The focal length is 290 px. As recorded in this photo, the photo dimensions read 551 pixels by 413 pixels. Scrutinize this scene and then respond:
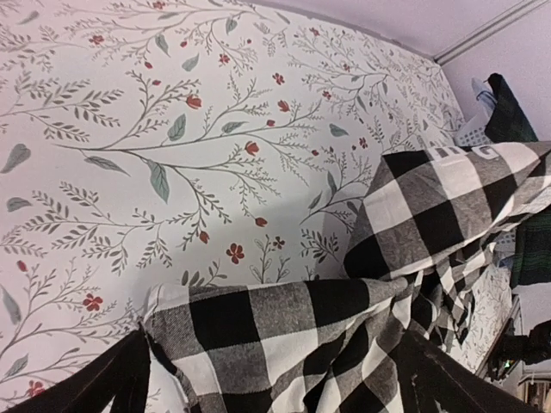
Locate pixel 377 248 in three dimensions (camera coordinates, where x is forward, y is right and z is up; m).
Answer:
(0.206, 0.077, -0.034)

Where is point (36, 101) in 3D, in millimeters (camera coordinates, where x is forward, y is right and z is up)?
(189, -207, 88)

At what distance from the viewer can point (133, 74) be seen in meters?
0.24

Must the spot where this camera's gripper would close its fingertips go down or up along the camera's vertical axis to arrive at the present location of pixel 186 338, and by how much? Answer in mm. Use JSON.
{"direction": "down", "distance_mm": 40}

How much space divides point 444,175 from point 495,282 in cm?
56.8

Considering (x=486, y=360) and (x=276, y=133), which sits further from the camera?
(x=486, y=360)

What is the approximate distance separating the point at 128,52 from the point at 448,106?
26.95 inches

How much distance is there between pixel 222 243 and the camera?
24.9 cm

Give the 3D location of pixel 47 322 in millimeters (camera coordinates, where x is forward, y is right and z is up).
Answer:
(161, -167, -89)

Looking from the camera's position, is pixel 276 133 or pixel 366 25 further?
pixel 366 25

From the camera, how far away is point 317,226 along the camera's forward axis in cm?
30.4

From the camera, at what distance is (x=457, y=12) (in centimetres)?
48.8

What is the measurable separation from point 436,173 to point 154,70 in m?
0.27

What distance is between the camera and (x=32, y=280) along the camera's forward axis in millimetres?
163

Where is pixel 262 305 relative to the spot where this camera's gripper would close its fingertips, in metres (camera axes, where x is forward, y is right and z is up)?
(0.091, -0.007, -0.015)

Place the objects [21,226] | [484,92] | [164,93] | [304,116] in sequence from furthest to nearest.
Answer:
[484,92]
[304,116]
[164,93]
[21,226]

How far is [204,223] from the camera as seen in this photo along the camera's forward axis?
0.806 feet

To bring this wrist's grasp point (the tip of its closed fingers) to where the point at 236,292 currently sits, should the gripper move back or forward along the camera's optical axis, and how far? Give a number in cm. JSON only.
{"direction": "forward", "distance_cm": 9.4}

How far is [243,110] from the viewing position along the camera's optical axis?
29.5 centimetres

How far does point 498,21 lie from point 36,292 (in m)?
1.01

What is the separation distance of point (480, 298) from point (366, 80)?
481mm

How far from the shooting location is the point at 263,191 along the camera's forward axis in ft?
0.93

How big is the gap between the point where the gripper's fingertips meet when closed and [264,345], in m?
0.09

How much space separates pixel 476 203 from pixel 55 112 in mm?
347

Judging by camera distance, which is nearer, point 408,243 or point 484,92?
point 408,243

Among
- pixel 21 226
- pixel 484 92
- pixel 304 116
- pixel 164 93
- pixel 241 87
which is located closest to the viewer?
pixel 21 226

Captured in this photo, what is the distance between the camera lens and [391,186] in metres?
0.20
